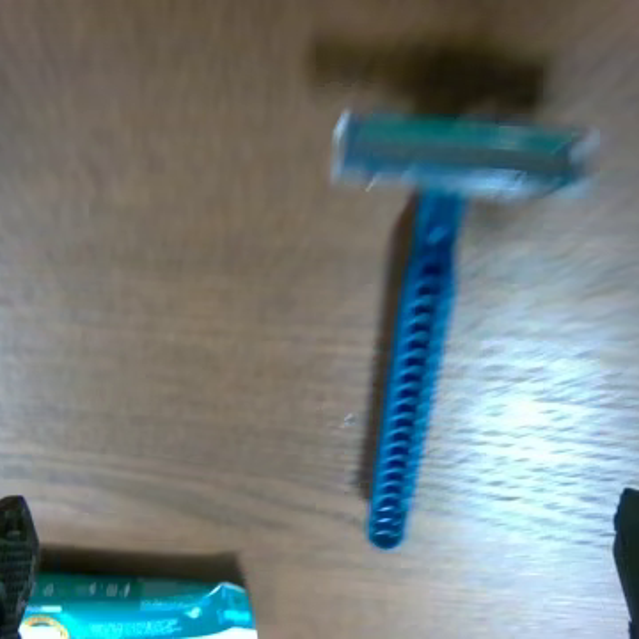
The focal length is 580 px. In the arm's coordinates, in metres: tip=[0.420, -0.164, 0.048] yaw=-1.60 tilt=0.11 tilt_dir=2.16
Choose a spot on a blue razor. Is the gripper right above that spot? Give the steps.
Blue razor: at (460, 158)
Where the gripper would land: (331, 354)
Offset right in the picture ≈ 0.022 m
Offset up in the picture ≈ 0.053 m
Picture right, in the arm's axes = (cos(yaw), sin(yaw)) = (cos(-1.60), sin(-1.60)) = (-0.029, -1.000)
Picture up, in the arm's axes = (-sin(yaw), cos(yaw)) = (1.000, -0.029)
Move = offset right · picture right + offset up · picture up = 0.022 · (-0.029, -1.000) + 0.053 · (1.000, -0.029) = (0.052, -0.024) m
Goal = tip + move = (0.420, -0.164) + (0.052, -0.024) = (0.472, -0.188) m
Distance to move = √(0.052² + (-0.024)²) = 0.057 m
Lined up (within 0.02 m)? 0.057 ≥ 0.02, so no
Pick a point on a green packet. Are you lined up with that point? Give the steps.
Green packet: at (86, 606)
Where the gripper would land: (331, 354)
Offset right in the picture ≈ -0.076 m
Offset up in the picture ≈ -0.096 m
Picture right, in the arm's axes = (cos(yaw), sin(yaw)) = (cos(-1.60), sin(-1.60)) = (-0.029, -1.000)
Picture up, in the arm's axes = (-sin(yaw), cos(yaw)) = (1.000, -0.029)
Move = offset right · picture right + offset up · picture up = -0.076 · (-0.029, -1.000) + (-0.096) · (1.000, -0.029) = (-0.094, 0.079) m
Goal = tip + move = (0.420, -0.164) + (-0.094, 0.079) = (0.326, -0.085) m
Distance to move = √((-0.094)² + 0.079²) = 0.123 m
Lined up (within 0.02 m)? 0.123 ≥ 0.02, so no
